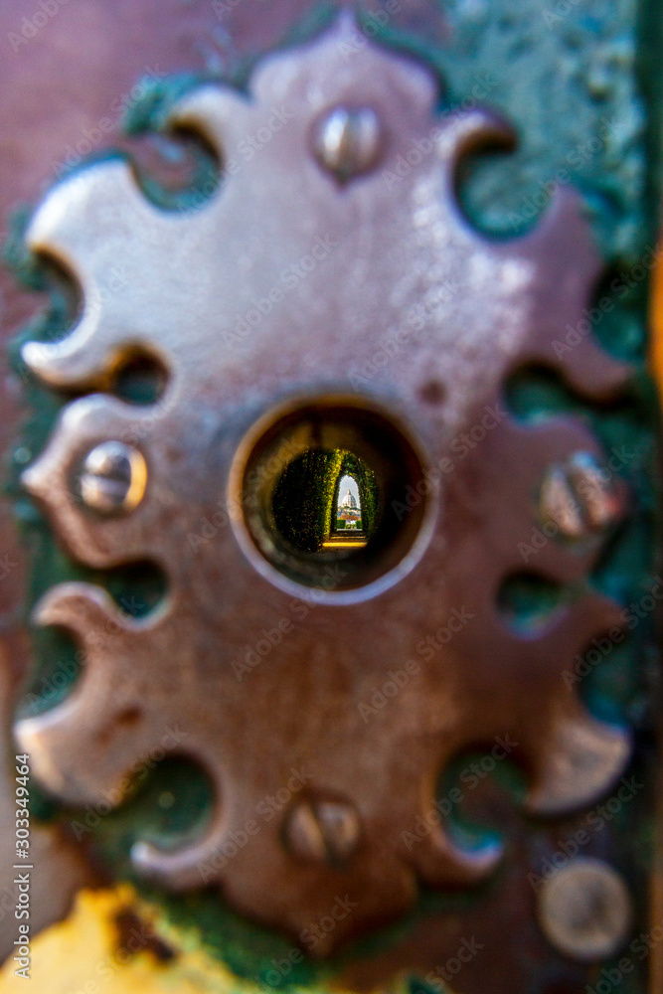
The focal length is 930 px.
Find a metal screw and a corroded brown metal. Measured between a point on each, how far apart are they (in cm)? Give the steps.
Metal screw: pixel (585, 910), depth ~ 9.3 cm
Corroded brown metal: pixel (197, 458), depth ~ 9.2 cm
Gap across the image ~ 6.0 cm
Depth gap = 9.3 - 9.2 = 0.1 cm
Total distance = sqrt(gap across the image**2 + depth gap**2) = sqrt(6.0**2 + 0.1**2) = 6.0 cm
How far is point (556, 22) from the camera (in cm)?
9.4
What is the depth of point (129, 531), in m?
0.092
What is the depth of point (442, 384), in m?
0.092
